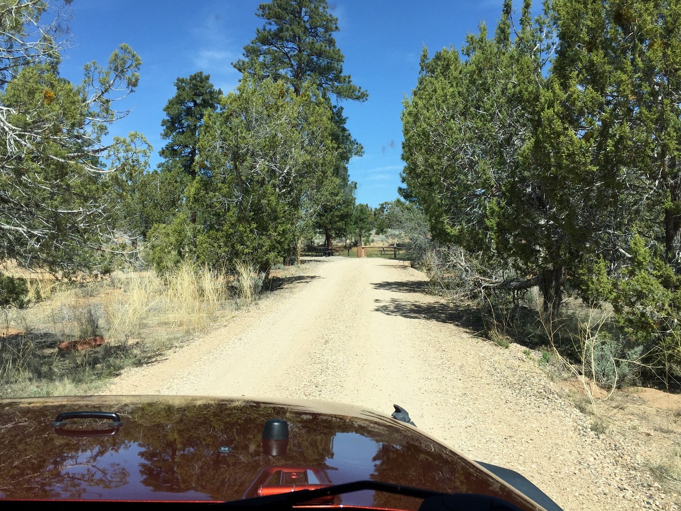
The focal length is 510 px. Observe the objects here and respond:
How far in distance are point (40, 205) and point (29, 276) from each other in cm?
329

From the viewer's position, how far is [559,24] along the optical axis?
965 centimetres

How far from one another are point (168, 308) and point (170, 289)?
0.53 metres

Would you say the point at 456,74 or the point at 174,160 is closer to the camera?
the point at 456,74

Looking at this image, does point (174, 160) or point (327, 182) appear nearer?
point (327, 182)

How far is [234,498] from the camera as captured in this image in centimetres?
162

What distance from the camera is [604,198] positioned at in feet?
28.4

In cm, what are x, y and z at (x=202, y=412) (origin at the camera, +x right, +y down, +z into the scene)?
(-77, 87, 285)

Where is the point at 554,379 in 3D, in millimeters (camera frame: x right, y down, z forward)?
(3284, 1906, 7776)

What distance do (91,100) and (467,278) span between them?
9011 millimetres

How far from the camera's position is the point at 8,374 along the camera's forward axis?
25.3 feet

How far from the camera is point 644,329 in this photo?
747 cm

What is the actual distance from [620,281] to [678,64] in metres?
3.41

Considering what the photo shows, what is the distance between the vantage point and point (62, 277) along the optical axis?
28.6ft

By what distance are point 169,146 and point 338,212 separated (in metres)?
15.2

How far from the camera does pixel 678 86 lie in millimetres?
7778

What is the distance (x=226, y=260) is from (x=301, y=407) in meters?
14.9

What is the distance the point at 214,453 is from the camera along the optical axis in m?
2.11

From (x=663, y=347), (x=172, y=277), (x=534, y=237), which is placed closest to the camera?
(x=663, y=347)

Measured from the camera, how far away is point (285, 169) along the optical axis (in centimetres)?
1844

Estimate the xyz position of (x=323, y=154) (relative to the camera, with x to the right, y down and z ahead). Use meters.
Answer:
(-0.76, -4.62, 23.43)

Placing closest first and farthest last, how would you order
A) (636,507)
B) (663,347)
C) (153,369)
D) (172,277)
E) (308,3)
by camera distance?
(636,507), (663,347), (153,369), (172,277), (308,3)

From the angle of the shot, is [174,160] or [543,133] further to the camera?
[174,160]
